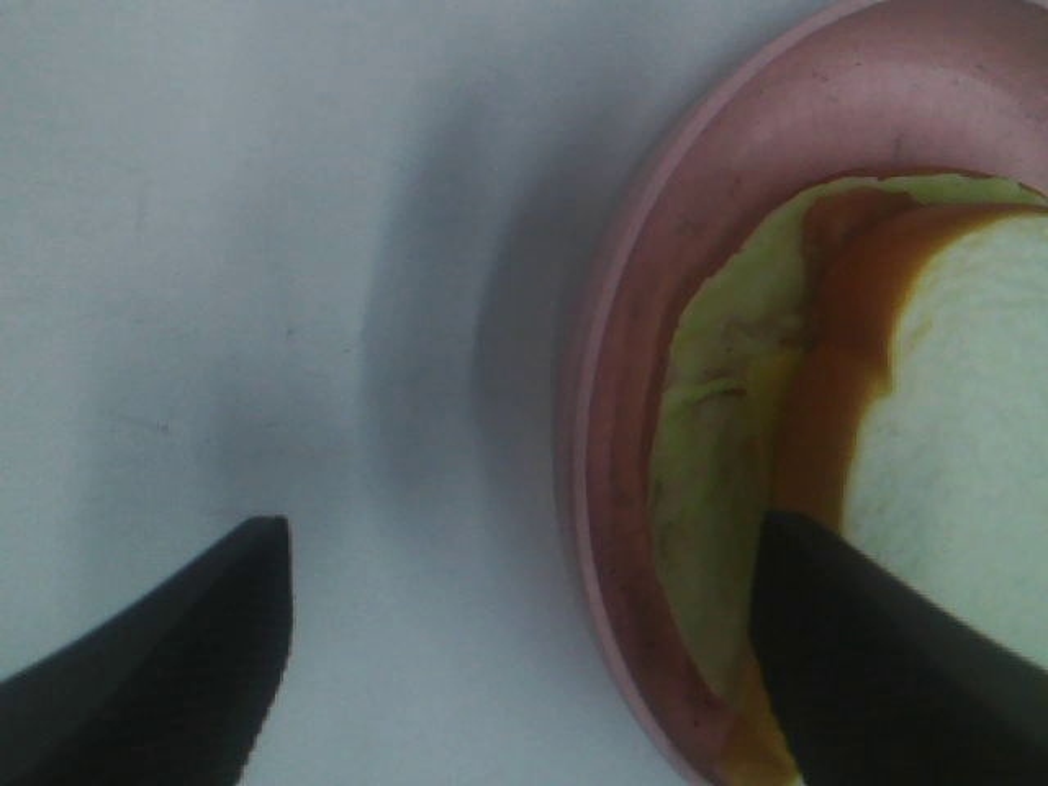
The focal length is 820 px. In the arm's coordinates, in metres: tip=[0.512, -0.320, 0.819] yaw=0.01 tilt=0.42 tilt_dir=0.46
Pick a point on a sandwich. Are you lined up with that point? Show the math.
Sandwich: pixel (966, 426)
Going straight down, the gripper lands at: (406, 450)
Gap right in the picture ≈ 0.107 m
Gap up in the picture ≈ 0.008 m
Picture right, in the arm's axes = (cos(yaw), sin(yaw)) = (cos(0.01), sin(0.01)) = (1.000, 0.010)
Picture up, in the arm's axes = (-sin(yaw), cos(yaw)) = (-0.010, 1.000)
Move = gap right × picture right + gap up × picture up = 0.107 × (1.000, 0.010) + 0.008 × (-0.010, 1.000) = (0.107, 0.009) m
Target = tip + move = (0.512, -0.320) + (0.107, 0.009) = (0.619, -0.311) m
Length of the move = √(0.107² + 0.009²) = 0.107 m
Lined up (within 0.02 m)? 0.107 ≥ 0.02, so no
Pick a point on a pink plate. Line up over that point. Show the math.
Pink plate: pixel (655, 246)
Going straight down, the gripper lands at: (406, 450)
Gap right in the picture ≈ 0.055 m
Gap up in the picture ≈ 0.044 m
Picture right, in the arm's axes = (cos(yaw), sin(yaw)) = (cos(0.01), sin(0.01)) = (1.000, 0.010)
Picture up, in the arm's axes = (-sin(yaw), cos(yaw)) = (-0.010, 1.000)
Move = gap right × picture right + gap up × picture up = 0.055 × (1.000, 0.010) + 0.044 × (-0.010, 1.000) = (0.055, 0.045) m
Target = tip + move = (0.512, -0.320) + (0.055, 0.045) = (0.567, -0.275) m
Length of the move = √(0.055² + 0.045²) = 0.071 m
Lined up to begin with (within 0.02 m)? 0.071 ≥ 0.02, so no
